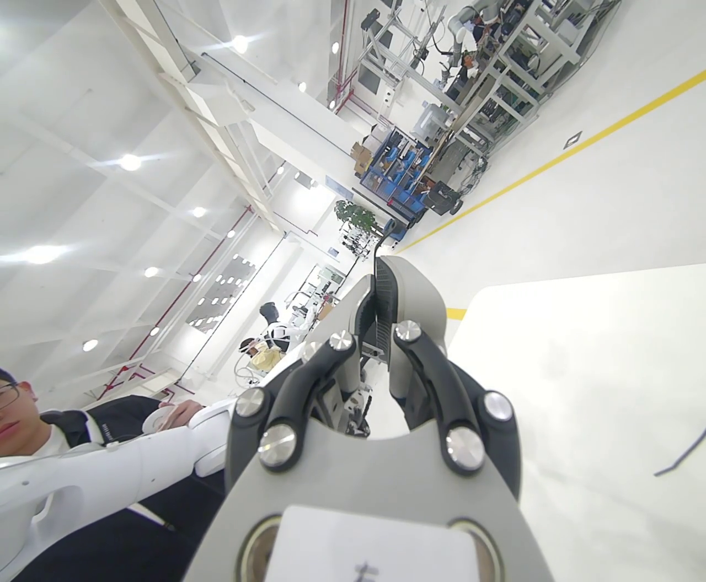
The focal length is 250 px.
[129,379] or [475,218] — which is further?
[129,379]

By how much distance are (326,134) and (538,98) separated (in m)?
3.90

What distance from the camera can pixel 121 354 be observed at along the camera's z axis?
6.24 metres

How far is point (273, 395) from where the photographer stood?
75mm

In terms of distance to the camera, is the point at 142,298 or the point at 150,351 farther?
the point at 150,351

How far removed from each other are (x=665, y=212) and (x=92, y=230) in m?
6.85

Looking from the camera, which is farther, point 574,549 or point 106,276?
point 106,276

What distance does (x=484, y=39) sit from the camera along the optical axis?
3096 mm

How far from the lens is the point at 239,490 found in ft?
0.17

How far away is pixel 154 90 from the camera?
3909mm

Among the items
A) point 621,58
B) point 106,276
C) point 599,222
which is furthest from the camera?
point 106,276

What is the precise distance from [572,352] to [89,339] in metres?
8.08

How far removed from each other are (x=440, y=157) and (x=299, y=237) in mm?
4769

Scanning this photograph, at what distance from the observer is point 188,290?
698.1cm

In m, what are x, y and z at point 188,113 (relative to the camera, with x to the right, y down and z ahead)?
(-3.386, -2.895, 4.461)

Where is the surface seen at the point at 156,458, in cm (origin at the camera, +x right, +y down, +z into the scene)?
(-36.4, 31.2, 41.0)

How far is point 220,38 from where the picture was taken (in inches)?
151.16

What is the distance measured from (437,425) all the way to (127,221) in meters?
6.62

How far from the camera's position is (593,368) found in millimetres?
348

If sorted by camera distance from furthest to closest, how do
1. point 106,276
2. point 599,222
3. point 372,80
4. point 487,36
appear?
1. point 372,80
2. point 106,276
3. point 487,36
4. point 599,222

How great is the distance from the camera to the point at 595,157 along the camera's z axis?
1652mm

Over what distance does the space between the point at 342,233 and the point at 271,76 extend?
3.78 meters

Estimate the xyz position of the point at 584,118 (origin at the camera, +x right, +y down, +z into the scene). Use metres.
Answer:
(1.739, -1.277, 2.031)
